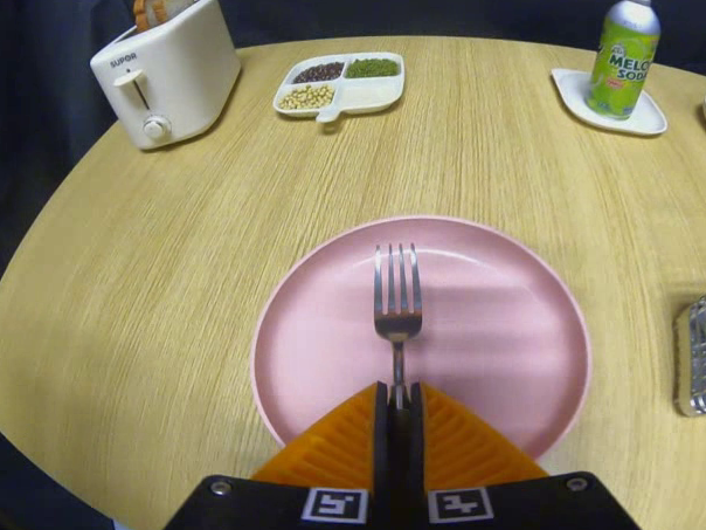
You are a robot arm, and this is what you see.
Prompt: Less than 16 centimetres between the lens and the table seen at (167, 265)? Return a boolean.
Response: False

Prompt: What's the spatial distance between the pink plate seen at (507, 346) and the table seen at (167, 265) (cm)? A rough figure will do.
Response: 28 centimetres

Prompt: Is the pink plate seen at (507, 346) or the point at (272, 85) the nearer one?
Response: The pink plate seen at (507, 346)

Prompt: From where this photo was taken, how far away is the point at (426, 7) (cm)? A rough figure will do.
Response: 52 centimetres

Prompt: how far away is the point at (646, 315) from the camera in this shot
Give it in cm. A rough figure will do.
Response: 21 centimetres

